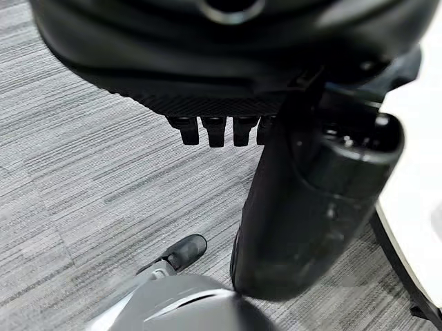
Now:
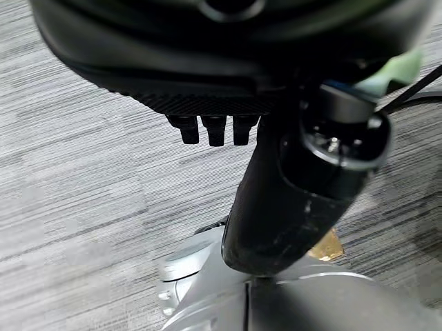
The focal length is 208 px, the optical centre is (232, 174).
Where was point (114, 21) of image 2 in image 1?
on the gripper
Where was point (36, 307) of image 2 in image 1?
out of view
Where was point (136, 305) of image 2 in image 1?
out of view
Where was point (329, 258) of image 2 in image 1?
hidden
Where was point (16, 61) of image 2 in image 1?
out of view
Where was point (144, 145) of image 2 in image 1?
[57, 188]
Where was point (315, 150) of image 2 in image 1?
moved
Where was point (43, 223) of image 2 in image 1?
out of view
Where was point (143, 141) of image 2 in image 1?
[56, 184]
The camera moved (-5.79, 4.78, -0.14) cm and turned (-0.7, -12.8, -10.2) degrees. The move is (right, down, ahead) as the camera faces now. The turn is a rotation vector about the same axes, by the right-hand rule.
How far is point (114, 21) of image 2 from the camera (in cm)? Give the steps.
Same point in image 1: it moves with the camera, so can't triangulate
Depth: about 4.2 cm
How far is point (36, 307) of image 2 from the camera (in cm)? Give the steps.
Same point in image 1: out of view, so can't triangulate
Depth: about 53.6 cm
